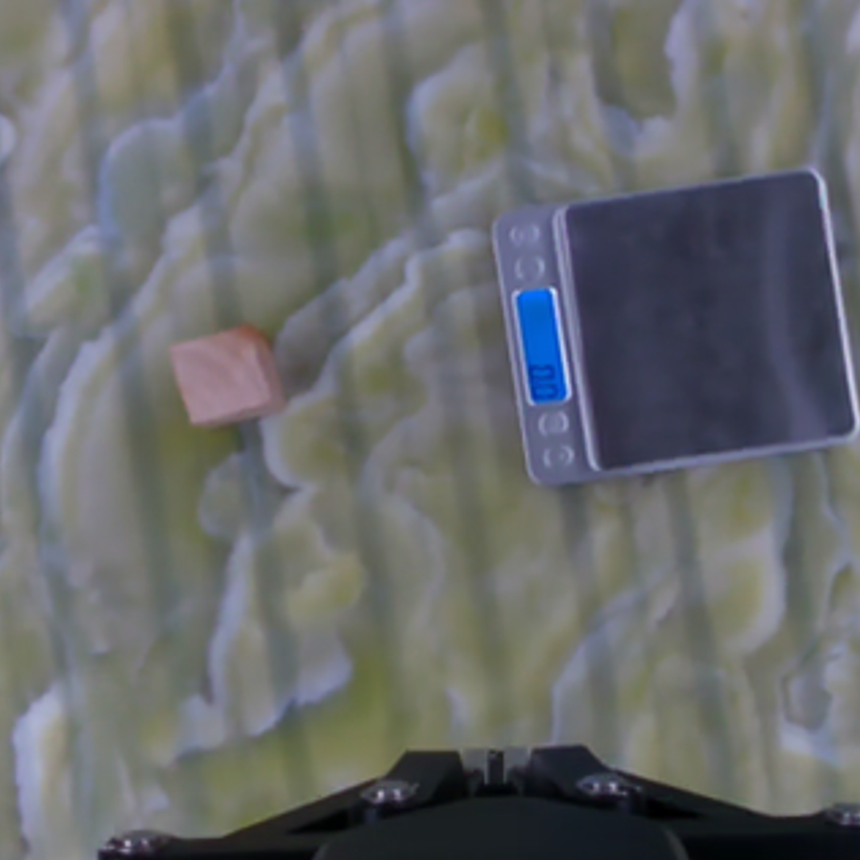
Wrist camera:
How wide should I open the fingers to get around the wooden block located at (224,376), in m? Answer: 0.036 meters
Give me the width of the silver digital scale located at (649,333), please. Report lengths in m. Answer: 0.127 meters
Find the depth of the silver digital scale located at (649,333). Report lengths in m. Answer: 0.464 meters
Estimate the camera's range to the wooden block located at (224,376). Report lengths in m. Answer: 0.445 meters
